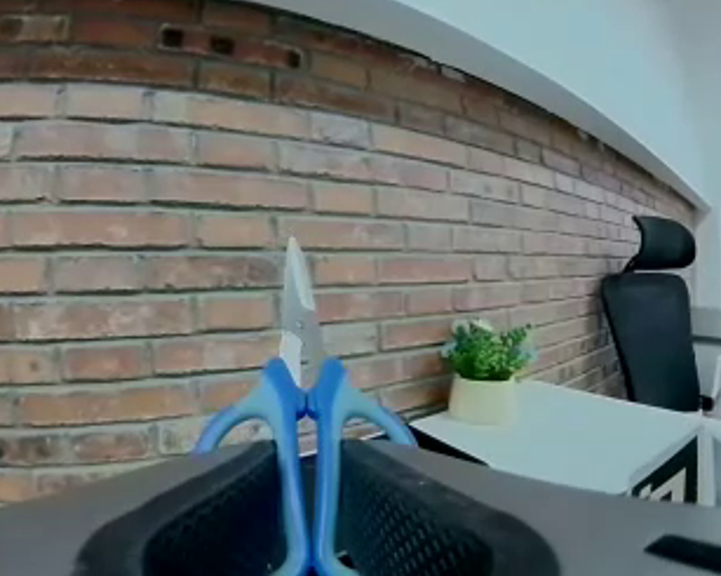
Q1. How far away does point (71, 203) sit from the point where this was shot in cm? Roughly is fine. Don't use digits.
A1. thirty-seven centimetres

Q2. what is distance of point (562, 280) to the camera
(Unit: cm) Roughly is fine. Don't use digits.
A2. ninety-nine centimetres

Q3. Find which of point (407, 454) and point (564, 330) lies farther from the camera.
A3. point (564, 330)

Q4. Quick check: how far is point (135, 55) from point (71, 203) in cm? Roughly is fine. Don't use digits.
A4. twenty-four centimetres

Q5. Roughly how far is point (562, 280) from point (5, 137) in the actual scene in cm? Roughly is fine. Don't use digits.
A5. one hundred twenty-eight centimetres

